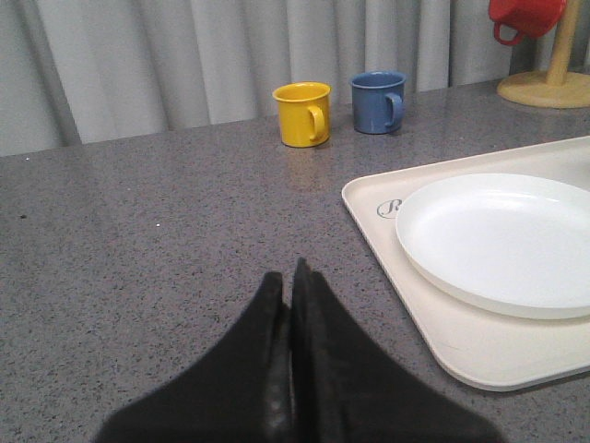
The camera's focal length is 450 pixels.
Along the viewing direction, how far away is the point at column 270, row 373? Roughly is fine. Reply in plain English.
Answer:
I'd estimate 73 millimetres.
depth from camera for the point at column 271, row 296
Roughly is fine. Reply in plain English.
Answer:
Around 105 millimetres.
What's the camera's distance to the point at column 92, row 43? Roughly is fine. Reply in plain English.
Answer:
Approximately 637 millimetres.
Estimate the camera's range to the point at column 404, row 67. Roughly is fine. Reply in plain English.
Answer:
I'd say 753 millimetres.
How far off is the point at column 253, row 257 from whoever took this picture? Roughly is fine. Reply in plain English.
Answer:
Around 403 millimetres.
